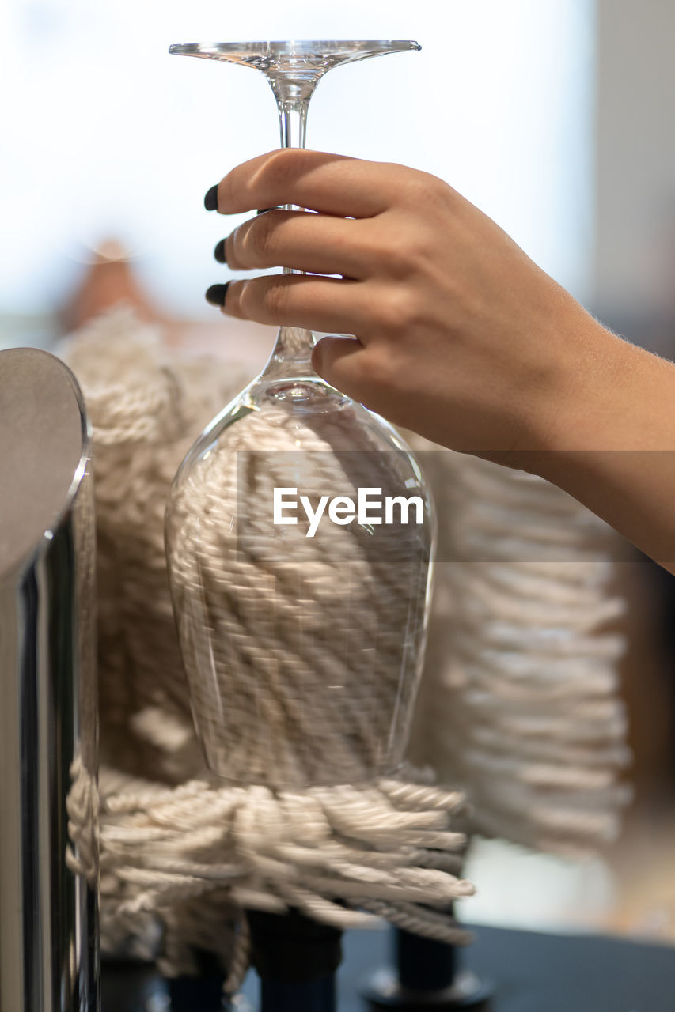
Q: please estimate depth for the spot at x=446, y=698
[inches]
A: Roughly 20.9in.
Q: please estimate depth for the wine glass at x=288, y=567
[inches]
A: Roughly 16.7in.
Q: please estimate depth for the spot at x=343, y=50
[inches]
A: Roughly 16.7in.
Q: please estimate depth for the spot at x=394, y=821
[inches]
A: Roughly 17.3in.
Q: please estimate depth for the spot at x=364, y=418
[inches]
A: Roughly 17.6in.
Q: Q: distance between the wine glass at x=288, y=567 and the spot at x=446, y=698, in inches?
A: approx 5.1in
